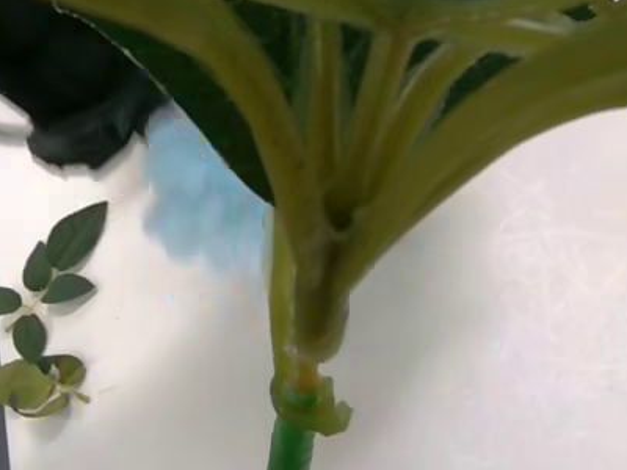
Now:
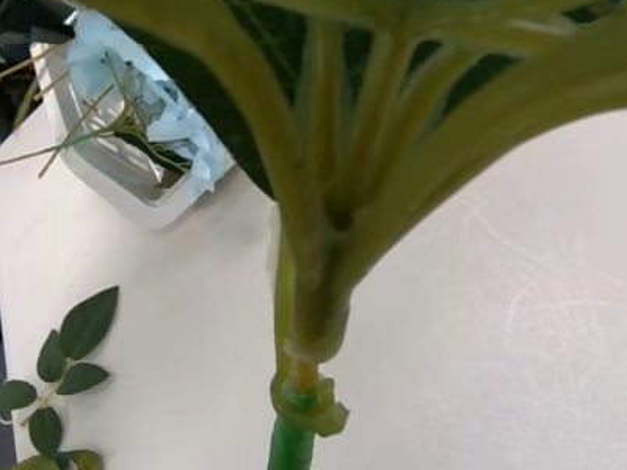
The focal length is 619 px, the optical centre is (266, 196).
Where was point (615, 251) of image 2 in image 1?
[603, 183]
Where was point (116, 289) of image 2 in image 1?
[105, 204]
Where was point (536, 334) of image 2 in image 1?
[518, 260]
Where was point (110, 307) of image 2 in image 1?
[98, 222]
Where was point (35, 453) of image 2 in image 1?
[18, 357]
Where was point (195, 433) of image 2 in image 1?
[176, 343]
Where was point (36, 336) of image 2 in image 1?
[24, 247]
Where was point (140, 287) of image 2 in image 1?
[129, 203]
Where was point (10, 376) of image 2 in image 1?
out of view
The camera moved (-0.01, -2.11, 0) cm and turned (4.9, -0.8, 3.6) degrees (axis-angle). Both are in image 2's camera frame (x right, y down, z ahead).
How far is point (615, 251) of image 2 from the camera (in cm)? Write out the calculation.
Same point in image 1: (603, 183)
Lens distortion: small
With the camera's turn undone = (603, 183) rotated by (-4.9, 0.8, -3.6) degrees = (615, 214)
Shift in y = 214 - 251 = -37 px
Pixels from centre = 214 - 196 = 18 px
Depth = (focal length · move down - pixels from centre · move ahead) / shift = (619 · (-2.11) - 18 · 0) / (-37) = (-1306.09 - 0) / (-37) = -1306.09 / (-37) = 35.3 cm
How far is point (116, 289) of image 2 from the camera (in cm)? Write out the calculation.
Same point in image 1: (105, 204)
Lens distortion: small
With the camera's turn undone = (105, 204) rotated by (-4.9, 0.8, -3.6) degrees = (116, 267)
Shift in y = 267 - 289 = -22 px
Pixels from centre = 267 - 196 = 71 px
Depth = (focal length · move down - pixels from centre · move ahead) / shift = (619 · (-2.11) - 71 · 0) / (-22) = (-1306.09 - 0) / (-22) = -1306.09 / (-22) = 59.4 cm
